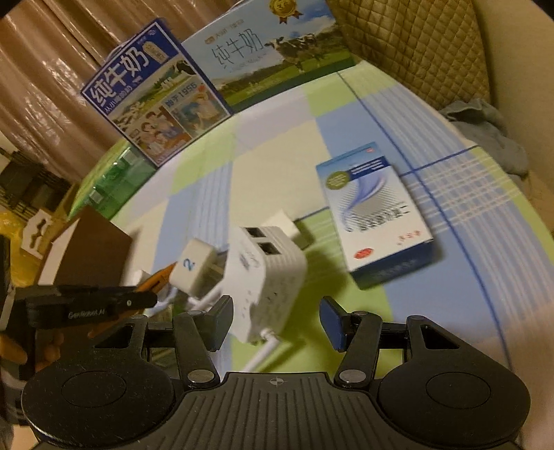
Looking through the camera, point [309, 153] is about 32.4 centimeters away.
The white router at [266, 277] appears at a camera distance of 16.3 centimeters.
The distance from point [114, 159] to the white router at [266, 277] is 56.0 centimeters.
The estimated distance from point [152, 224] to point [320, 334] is 36.7 centimeters.
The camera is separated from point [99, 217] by 38.1 centimeters.
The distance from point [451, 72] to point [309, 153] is 53.4 centimeters.
